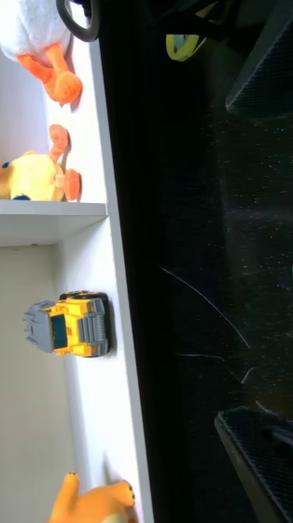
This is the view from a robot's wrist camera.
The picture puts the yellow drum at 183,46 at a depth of 31.4 cm.
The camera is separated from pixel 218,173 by 29.8 cm.
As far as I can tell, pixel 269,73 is 7.8 cm from the camera.
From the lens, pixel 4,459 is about 38.6 cm away.
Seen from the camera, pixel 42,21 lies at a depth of 31.5 cm.
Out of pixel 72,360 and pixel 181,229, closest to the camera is pixel 181,229.
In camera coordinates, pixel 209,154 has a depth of 30.7 cm.
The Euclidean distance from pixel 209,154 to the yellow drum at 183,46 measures 11.1 cm.
